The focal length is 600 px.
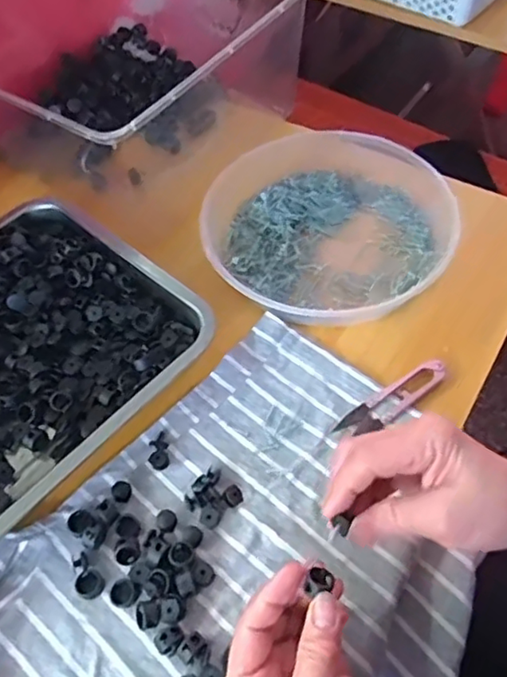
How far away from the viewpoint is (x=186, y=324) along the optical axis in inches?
19.87

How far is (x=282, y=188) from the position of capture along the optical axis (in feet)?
1.886

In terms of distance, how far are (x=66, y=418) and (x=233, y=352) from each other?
0.140 meters

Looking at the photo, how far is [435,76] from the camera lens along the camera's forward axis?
1356mm

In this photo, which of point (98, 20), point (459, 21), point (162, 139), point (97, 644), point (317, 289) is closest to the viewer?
point (97, 644)

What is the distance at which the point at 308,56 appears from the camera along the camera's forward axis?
1532 millimetres

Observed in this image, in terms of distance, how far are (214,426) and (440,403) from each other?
176 millimetres

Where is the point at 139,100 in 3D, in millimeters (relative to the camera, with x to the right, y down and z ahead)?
(-132, -277, 687)

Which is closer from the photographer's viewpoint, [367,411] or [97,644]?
[97,644]

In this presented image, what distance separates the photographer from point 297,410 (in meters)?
0.468

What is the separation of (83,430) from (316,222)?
28.2 centimetres

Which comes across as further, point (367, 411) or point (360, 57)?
point (360, 57)

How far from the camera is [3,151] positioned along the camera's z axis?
678 millimetres

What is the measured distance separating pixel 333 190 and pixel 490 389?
646mm

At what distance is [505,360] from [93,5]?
87.4 centimetres

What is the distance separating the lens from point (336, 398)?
0.472 metres

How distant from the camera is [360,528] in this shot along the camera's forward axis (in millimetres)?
345

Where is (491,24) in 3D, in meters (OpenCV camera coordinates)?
(0.335, -0.442, 0.806)

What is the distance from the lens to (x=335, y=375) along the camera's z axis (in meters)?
0.483

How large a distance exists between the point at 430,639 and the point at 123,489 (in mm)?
231

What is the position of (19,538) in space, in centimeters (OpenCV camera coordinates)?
(-16.0, 13.6, 42.6)

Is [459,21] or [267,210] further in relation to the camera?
[459,21]

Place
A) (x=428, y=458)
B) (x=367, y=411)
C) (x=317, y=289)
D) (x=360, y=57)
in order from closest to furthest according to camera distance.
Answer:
(x=428, y=458) < (x=367, y=411) < (x=317, y=289) < (x=360, y=57)
